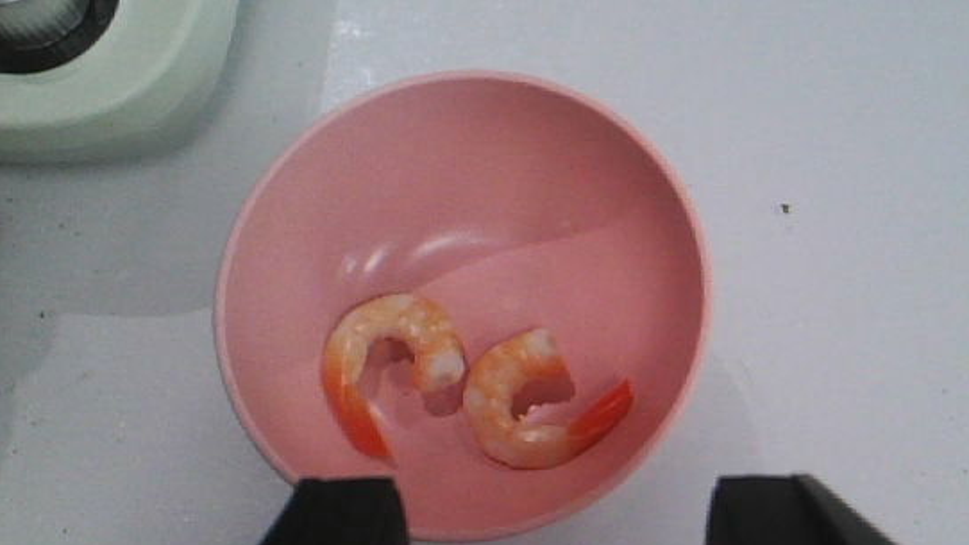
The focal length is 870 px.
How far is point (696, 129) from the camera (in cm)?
31.1
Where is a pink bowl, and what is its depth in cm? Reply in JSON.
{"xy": [499, 197], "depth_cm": 28.4}
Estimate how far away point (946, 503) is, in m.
0.265
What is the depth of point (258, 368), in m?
0.241
